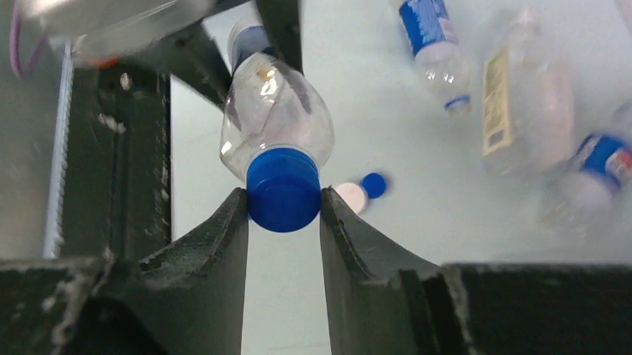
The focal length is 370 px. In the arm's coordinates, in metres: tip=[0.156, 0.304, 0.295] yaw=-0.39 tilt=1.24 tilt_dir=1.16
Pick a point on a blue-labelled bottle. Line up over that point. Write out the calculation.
Blue-labelled bottle: at (581, 194)
Spot straight below the gripper: (284, 193)
Offset right in the picture: about 0.358 m
Offset up in the picture: about 0.061 m
Picture right, in the arm's axes = (cos(yaw), sin(yaw)) = (cos(-0.39), sin(-0.39)) = (0.925, -0.380)
Picture up, in the arm's axes = (-sin(yaw), cos(yaw)) = (0.380, 0.925)
Move = offset right * picture right + offset up * picture up = 0.358 * (0.925, -0.380) + 0.061 * (0.380, 0.925) = (0.354, -0.080) m
New position = tip + move = (0.156, 0.304) + (0.354, -0.080) = (0.510, 0.224) m
Length of the move = sqrt(0.354^2 + (-0.080)^2) = 0.363 m
Lined up to begin with (within 0.02 m)? 0.363 >= 0.02, so no
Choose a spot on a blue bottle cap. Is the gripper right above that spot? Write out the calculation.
Blue bottle cap: at (375, 181)
Spot straight below the gripper: (284, 193)
Offset right in the picture: about 0.123 m
Offset up in the picture: about 0.083 m
Picture right, in the arm's axes = (cos(yaw), sin(yaw)) = (cos(-0.39), sin(-0.39)) = (0.925, -0.380)
Picture up, in the arm's axes = (-sin(yaw), cos(yaw)) = (0.380, 0.925)
Move = offset right * picture right + offset up * picture up = 0.123 * (0.925, -0.380) + 0.083 * (0.380, 0.925) = (0.145, 0.030) m
New position = tip + move = (0.156, 0.304) + (0.145, 0.030) = (0.301, 0.334) m
Length of the move = sqrt(0.145^2 + 0.030^2) = 0.148 m
Lined up (within 0.02 m)? 0.148 >= 0.02, so no
